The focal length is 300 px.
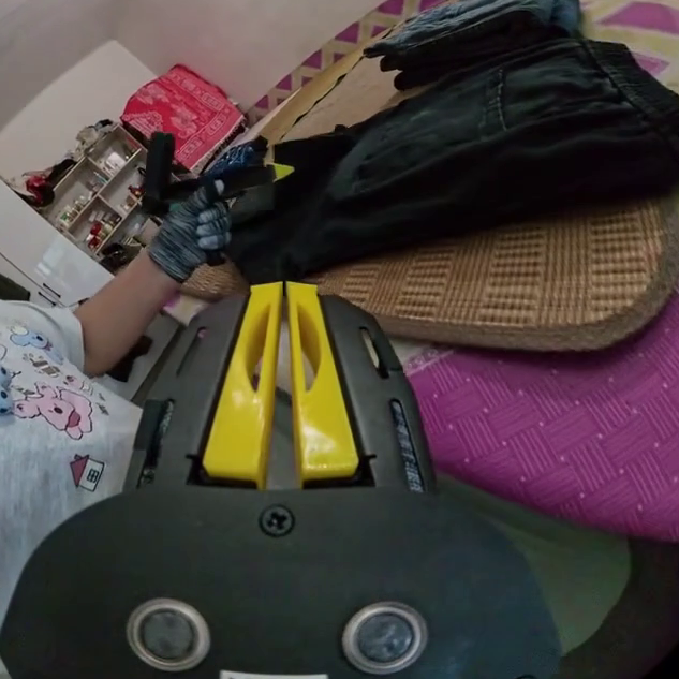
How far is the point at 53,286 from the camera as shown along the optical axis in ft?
6.260

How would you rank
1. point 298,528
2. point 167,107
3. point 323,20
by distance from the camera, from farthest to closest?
point 167,107 → point 323,20 → point 298,528

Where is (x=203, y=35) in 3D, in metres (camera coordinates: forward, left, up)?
(1.771, 1.233, 2.962)

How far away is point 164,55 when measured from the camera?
2.041 m

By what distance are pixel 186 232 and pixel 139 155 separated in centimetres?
345.6

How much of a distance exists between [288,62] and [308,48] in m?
0.293

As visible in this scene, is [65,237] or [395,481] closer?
[395,481]

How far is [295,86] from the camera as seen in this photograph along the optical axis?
2.218 meters

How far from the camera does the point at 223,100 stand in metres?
2.548

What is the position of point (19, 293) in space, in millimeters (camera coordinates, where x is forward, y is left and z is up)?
(1659, 2766, 268)

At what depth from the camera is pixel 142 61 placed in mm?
2127

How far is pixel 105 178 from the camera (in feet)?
7.643

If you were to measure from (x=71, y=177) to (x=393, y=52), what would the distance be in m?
3.562

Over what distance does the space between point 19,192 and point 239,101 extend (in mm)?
2607

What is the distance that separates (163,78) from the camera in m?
2.115

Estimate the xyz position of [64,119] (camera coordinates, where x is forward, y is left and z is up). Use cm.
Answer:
(179.1, 297.0, 232.6)

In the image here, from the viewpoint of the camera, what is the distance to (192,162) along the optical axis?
258.1 centimetres

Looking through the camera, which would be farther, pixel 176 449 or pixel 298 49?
pixel 298 49

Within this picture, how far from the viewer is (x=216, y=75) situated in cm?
227.3

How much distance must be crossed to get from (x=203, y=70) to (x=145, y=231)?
78.31 inches

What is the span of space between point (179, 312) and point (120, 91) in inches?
150.22

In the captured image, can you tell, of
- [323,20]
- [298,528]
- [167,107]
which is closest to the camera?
[298,528]

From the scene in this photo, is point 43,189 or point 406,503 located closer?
point 406,503
